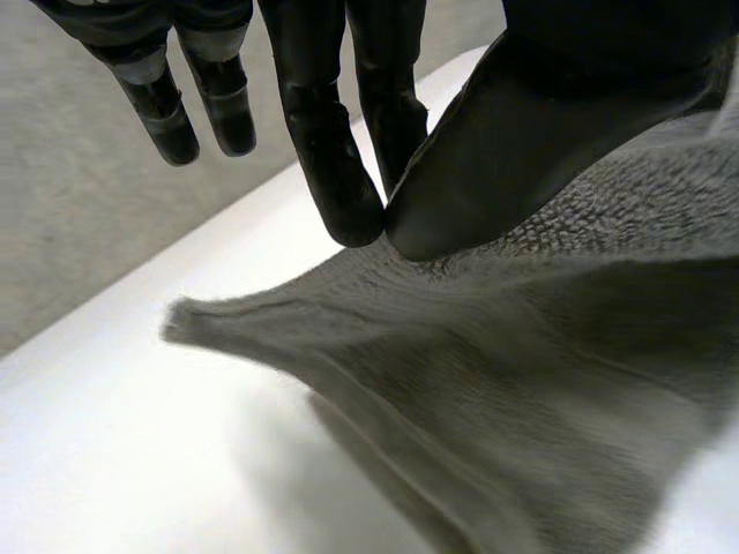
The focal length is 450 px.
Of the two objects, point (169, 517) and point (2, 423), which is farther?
point (2, 423)

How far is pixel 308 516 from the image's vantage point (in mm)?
215

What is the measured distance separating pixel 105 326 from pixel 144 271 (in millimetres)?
134

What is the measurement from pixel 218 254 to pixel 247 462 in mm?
363

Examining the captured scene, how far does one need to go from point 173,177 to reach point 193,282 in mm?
252

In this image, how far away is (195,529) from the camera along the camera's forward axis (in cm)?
23.5

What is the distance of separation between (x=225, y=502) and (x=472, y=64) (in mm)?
861

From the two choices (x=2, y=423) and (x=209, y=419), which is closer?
(x=209, y=419)

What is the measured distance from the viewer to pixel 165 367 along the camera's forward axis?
1.278ft

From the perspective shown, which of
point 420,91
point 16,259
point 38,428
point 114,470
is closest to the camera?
point 114,470

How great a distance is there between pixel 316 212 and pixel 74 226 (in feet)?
1.205

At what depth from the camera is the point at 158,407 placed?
0.342 metres

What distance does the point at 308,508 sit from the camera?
0.716 ft

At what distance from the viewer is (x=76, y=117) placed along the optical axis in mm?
610

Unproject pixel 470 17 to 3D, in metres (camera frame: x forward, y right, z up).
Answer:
(0.975, 0.217, 0.571)

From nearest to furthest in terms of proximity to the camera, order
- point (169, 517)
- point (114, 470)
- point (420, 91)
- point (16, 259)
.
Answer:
1. point (169, 517)
2. point (114, 470)
3. point (16, 259)
4. point (420, 91)

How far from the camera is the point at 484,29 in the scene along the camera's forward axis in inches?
39.55

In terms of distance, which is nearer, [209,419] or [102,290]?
[209,419]

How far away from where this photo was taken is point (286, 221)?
56.5 centimetres

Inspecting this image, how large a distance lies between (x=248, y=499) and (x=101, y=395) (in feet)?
0.780

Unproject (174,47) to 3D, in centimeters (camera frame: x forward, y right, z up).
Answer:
(66.1, -28.8, 34.3)

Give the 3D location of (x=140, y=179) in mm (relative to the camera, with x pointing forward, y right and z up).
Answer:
(673, -344, 152)

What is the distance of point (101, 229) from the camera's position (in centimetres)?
65.7
